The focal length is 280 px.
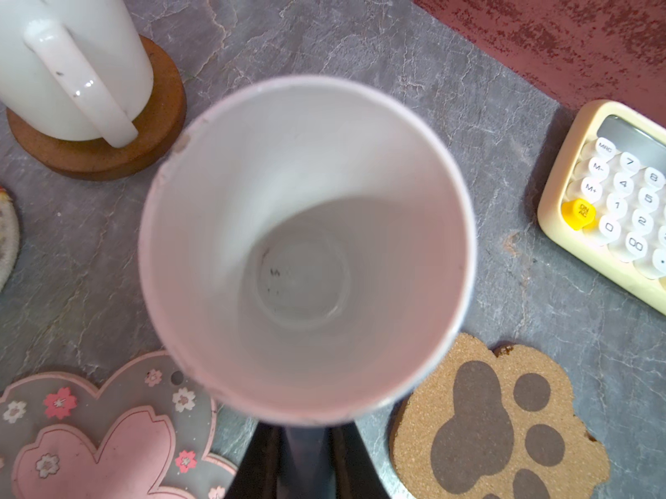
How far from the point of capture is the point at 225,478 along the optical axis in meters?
0.142

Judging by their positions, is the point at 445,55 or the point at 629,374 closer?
the point at 629,374

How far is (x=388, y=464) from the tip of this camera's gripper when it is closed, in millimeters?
102

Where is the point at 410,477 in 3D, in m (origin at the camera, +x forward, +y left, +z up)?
(0.158, -0.041, -0.115)

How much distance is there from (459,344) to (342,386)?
5.29 inches

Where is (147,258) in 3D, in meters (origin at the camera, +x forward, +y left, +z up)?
(0.056, 0.040, -0.002)

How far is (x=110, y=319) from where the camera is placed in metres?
0.152

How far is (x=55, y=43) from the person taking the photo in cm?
10.4

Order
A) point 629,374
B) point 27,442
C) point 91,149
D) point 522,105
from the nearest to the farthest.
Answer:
1. point 27,442
2. point 91,149
3. point 629,374
4. point 522,105

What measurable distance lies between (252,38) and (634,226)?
0.303 metres

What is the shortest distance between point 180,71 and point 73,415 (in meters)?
0.221

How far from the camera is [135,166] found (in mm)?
173

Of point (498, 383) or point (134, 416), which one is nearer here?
point (134, 416)

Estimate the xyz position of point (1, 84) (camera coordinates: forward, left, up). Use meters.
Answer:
(0.116, 0.156, 0.073)

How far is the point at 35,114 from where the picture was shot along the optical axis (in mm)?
135

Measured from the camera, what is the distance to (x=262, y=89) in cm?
6.6

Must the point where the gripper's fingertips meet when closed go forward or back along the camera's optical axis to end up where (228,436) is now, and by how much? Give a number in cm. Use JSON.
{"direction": "forward", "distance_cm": 5.6}

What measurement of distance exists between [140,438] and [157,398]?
0.062ft

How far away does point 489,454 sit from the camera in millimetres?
169

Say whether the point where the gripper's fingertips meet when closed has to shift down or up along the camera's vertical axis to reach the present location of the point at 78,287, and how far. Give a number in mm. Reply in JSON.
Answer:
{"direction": "up", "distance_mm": 29}

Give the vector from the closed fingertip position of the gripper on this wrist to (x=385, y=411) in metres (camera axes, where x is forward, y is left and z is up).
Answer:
(0.077, -0.040, -0.039)

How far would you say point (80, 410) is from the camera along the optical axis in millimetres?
137

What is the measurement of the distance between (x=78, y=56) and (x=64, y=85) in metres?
0.013

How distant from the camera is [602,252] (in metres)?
0.206

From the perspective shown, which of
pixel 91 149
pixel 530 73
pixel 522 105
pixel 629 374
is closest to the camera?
pixel 91 149

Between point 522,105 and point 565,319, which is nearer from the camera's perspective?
point 565,319

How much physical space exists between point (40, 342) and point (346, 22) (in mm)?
311
